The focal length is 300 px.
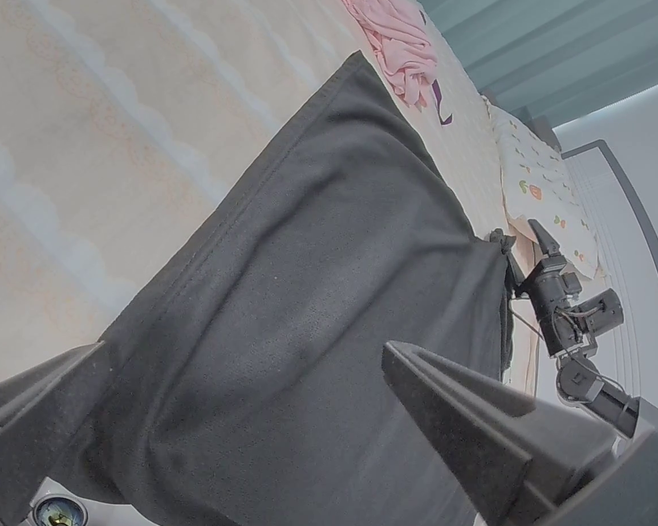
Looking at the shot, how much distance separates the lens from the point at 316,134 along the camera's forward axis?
0.21 metres

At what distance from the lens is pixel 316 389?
18.1 centimetres

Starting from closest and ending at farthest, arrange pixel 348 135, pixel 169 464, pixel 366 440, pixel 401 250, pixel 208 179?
pixel 169 464 < pixel 208 179 < pixel 366 440 < pixel 348 135 < pixel 401 250

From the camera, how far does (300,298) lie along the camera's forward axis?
0.581 feet

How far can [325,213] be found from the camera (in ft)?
0.68

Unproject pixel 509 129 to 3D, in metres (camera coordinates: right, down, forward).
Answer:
(0.704, -0.454, 1.002)

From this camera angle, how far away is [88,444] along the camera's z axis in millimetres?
89

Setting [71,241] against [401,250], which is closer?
[71,241]

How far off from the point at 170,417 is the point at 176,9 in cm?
25.0

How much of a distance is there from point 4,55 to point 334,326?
24.3cm

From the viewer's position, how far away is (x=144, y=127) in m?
0.12

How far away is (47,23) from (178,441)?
0.744ft

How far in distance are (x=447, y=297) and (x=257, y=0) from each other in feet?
1.21

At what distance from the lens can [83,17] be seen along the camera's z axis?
0.09 m

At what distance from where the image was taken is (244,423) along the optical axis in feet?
0.46

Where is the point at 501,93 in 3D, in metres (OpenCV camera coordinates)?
(0.995, -0.846, 1.402)

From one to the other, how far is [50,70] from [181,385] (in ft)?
0.55

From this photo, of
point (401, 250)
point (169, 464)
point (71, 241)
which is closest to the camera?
point (71, 241)

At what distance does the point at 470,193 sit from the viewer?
539mm

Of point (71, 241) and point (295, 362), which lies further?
point (295, 362)

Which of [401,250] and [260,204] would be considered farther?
[401,250]

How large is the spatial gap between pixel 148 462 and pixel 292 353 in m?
0.09

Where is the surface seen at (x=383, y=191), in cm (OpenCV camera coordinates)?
(5.2, -6.5, 27.6)
